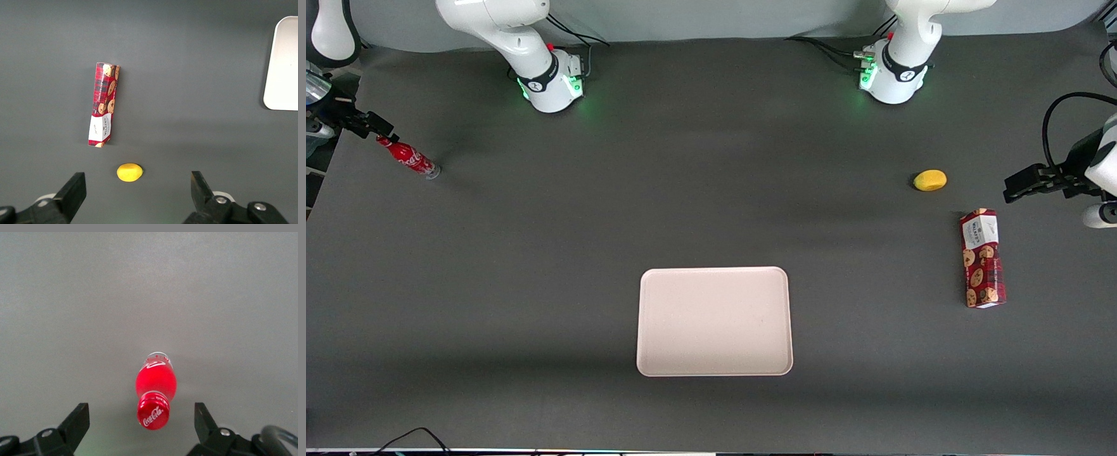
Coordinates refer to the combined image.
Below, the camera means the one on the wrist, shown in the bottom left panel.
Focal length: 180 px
Which is the far one, the spot at 279,281 or the upright coke bottle at 156,395?
The spot at 279,281.
What depth would a depth sensor at the camera report for the spot at 140,339? Round it.
33 centimeters.
How far away from the viewer does the spot at 265,270 sit? Round it.
31 centimeters.
need distance the upright coke bottle at 156,395 to the spot at 45,239
Round it.
34 centimeters.
What's the length of the vector from the spot at 192,264 to the spot at 140,339? Round it.
16 centimeters.
Quick sanity check: the spot at 265,372 more than 16 centimeters out from the camera?
Yes.
